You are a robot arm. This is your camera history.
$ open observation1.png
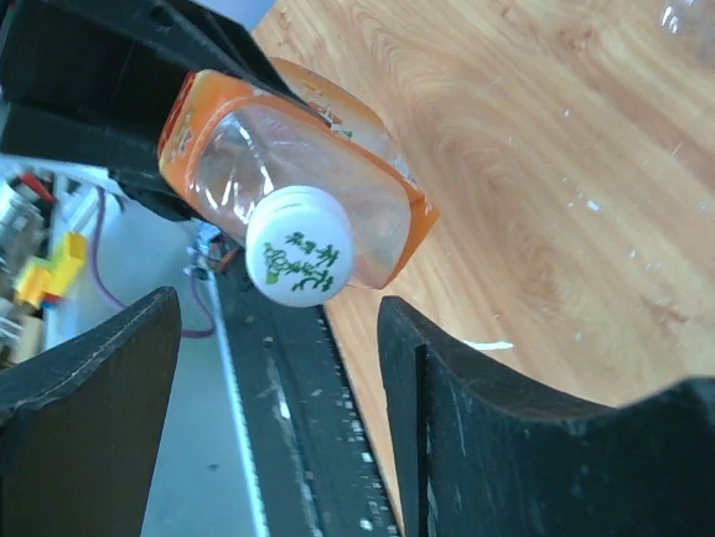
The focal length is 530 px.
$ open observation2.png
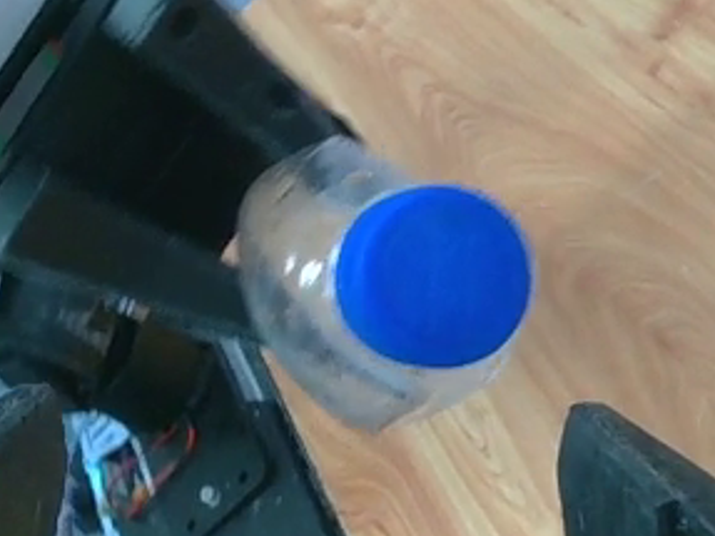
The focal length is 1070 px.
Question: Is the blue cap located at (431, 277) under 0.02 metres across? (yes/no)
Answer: No.

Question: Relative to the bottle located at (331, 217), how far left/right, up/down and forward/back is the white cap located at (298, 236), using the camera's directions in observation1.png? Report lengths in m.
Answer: 0.009 metres to the left, 0.005 metres down and 0.000 metres back.

